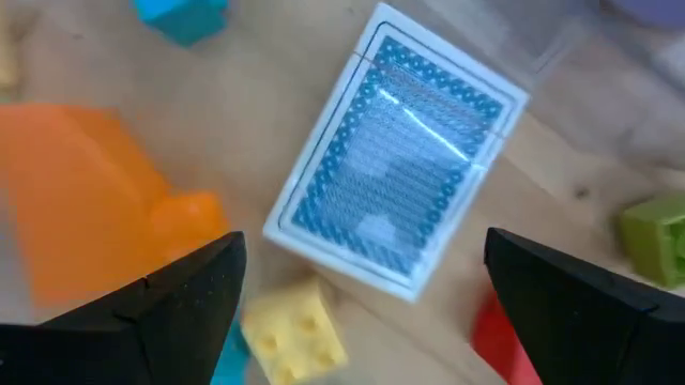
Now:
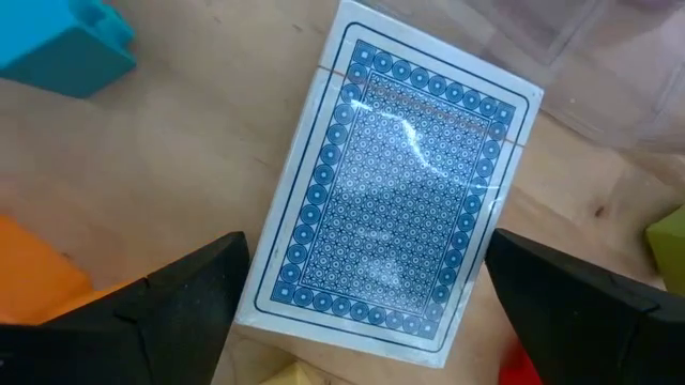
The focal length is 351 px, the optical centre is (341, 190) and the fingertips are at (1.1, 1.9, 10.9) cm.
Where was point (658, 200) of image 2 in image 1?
[634, 190]
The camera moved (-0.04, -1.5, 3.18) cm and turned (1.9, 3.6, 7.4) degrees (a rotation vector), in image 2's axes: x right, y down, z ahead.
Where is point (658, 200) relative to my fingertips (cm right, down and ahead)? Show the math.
Match in image 1: (634, 190)
Lens distortion: small
Without the rotation = (634, 190) rotated by (-1.9, -3.6, -7.4) degrees = (597, 167)
Shift in x = 597 − 658 = -61 px
Pixels from centre = 597 − 341 = 256 px
Depth = (focal length × move right − pixels from centre × move ahead) / shift = (351 × (-0.04) − 256 × 3.18) / (-61) = (-14.04 − 814.08) / (-61) = -828.12 / (-61) = 13.6 cm
Right of the camera ≈ 12.5 cm
Down from the camera ≈ 0.4 cm
Offset = (right, down, depth) − fingertips = (12.5, 0.4, 13.6) − (1.1, 1.9, 10.9) = (11.4, -1.5, 2.7) cm
Between the fingers? no
